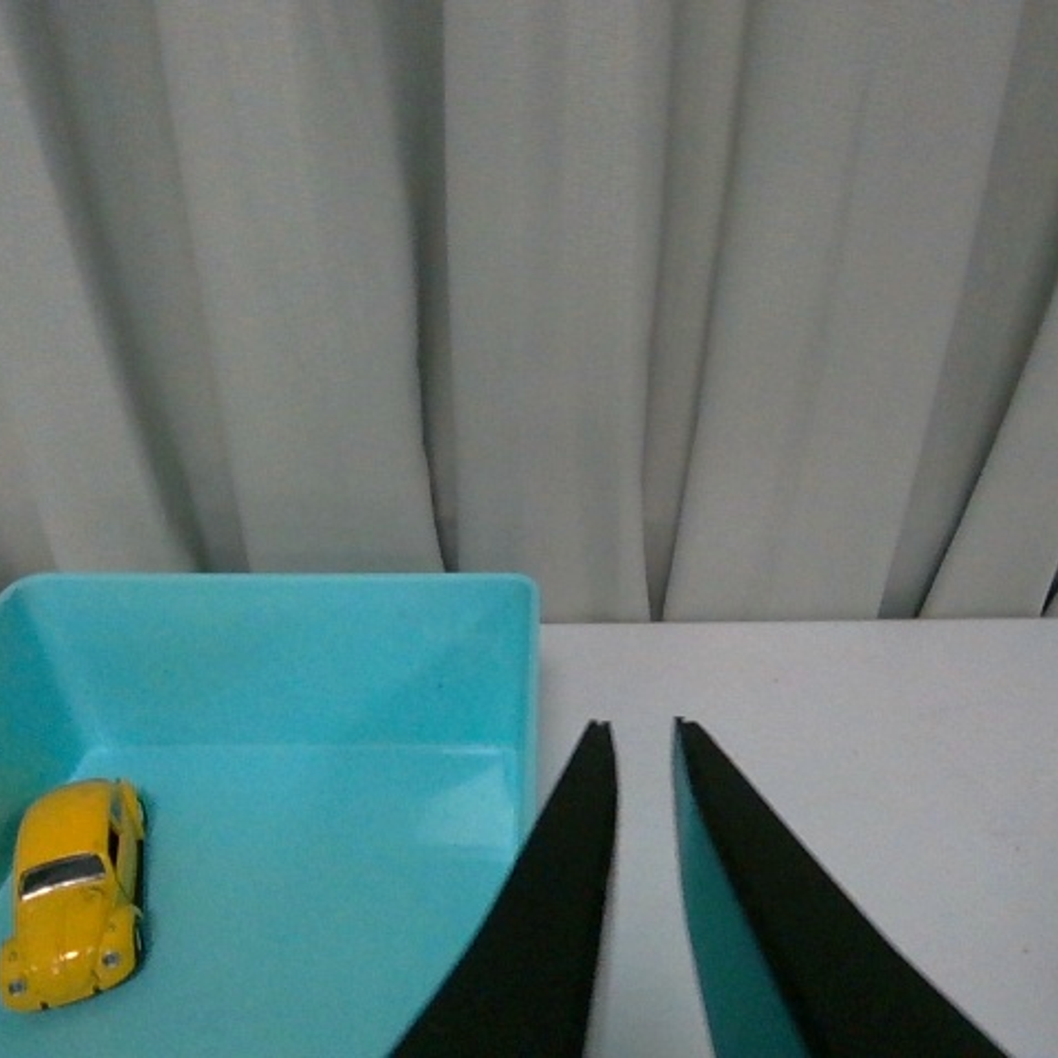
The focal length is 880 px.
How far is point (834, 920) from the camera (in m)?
0.07
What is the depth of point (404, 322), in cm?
42.8
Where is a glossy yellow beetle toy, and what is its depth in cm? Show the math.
Location: (71, 889)
Endpoints: (66, 1005), (74, 783)
Apparent size = √((74 − 66)² + (1005 − 783)²) = 222 px
Actual size ≈ 8.9 cm
Depth = focal length × actual size ÷ apparent size = 880 × 8.9 ÷ 222 = 35.3 cm
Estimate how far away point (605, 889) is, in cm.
7.4
